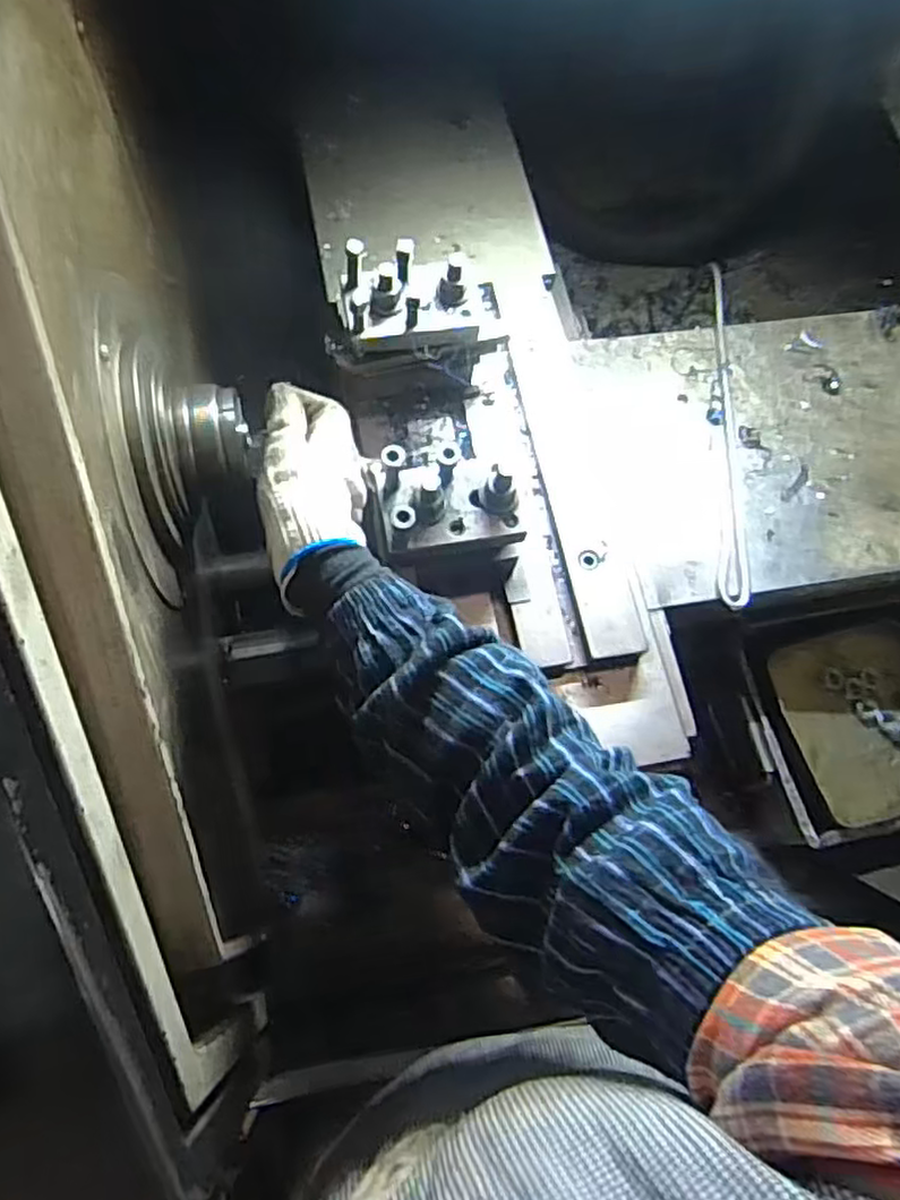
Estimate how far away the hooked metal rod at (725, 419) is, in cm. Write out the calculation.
Opposite edges: (721, 265), (730, 609)
True size ~ 32.4 cm
Size in the image = sqrt((730 - 721)**2 + (609 - 265)**2) = 344 px
Focal length ~ 760 px
Distance = focal length * true size / size in the image = 760 * 32.4 / 344 = 71.6 cm
